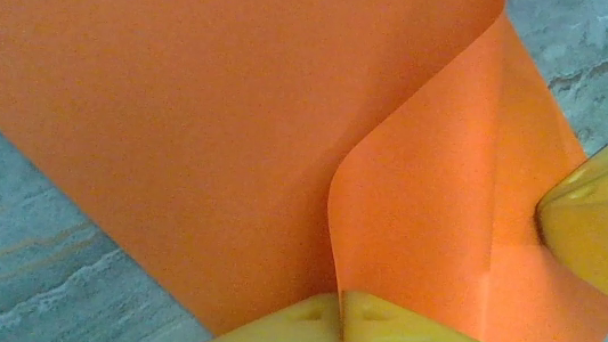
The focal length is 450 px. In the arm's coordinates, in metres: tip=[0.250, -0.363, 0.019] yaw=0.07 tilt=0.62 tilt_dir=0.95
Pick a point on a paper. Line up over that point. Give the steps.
Paper: at (191, 47)
Where the gripper would land: (334, 314)
Gap right in the picture: about -0.030 m
Gap up in the picture: about 0.054 m
Picture right, in the arm's axes = (cos(yaw), sin(yaw)) = (cos(0.07), sin(0.07)) = (0.998, 0.070)
Picture up, in the arm's axes = (-sin(yaw), cos(yaw)) = (-0.070, 0.998)
Move = gap right * picture right + gap up * picture up = -0.030 * (0.998, 0.070) + 0.054 * (-0.070, 0.998) = (-0.034, 0.052) m
New position = tip + move = (0.250, -0.363) + (-0.034, 0.052) = (0.216, -0.311) m
Distance to move = sqrt((-0.034)^2 + 0.052^2) = 0.062 m
Lined up to begin with (within 0.02 m)? 0.062 >= 0.02, so no
